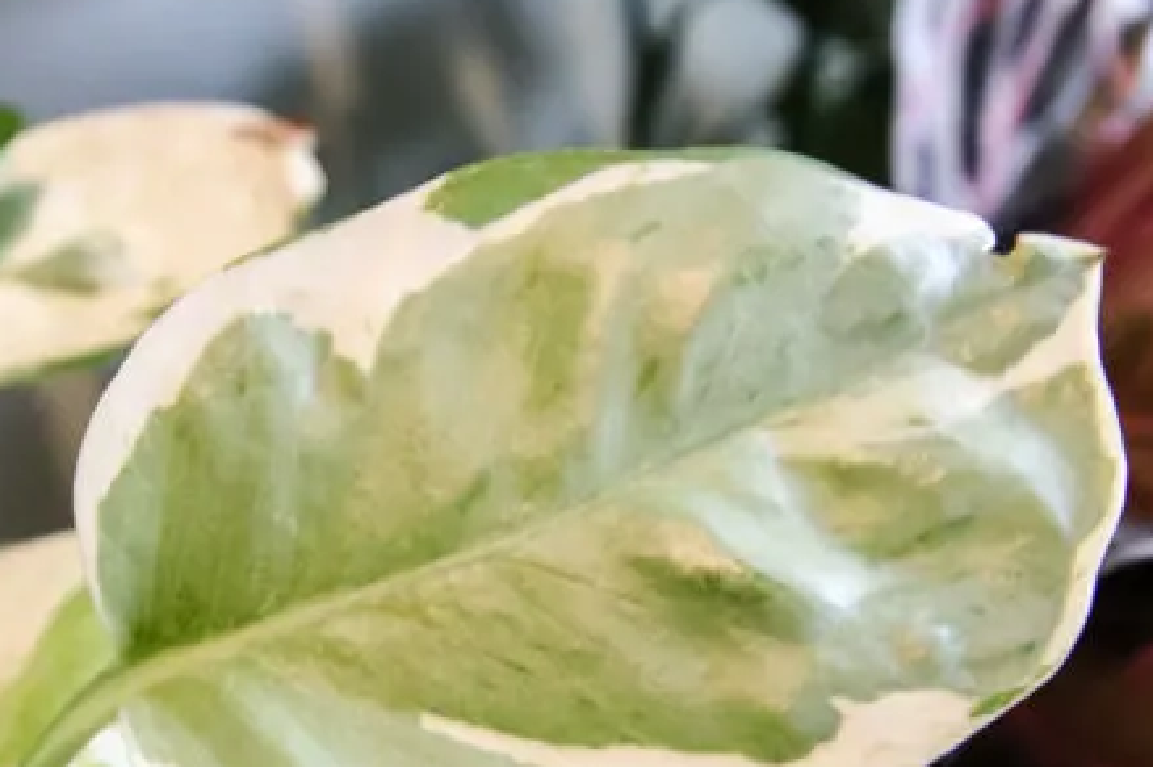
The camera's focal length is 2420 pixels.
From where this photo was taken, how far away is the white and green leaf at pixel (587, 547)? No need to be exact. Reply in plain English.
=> Depth: 0.19 m.
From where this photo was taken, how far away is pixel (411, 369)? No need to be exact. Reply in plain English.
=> Depth: 0.19 m.
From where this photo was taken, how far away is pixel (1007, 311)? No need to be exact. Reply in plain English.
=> Depth: 0.18 m.
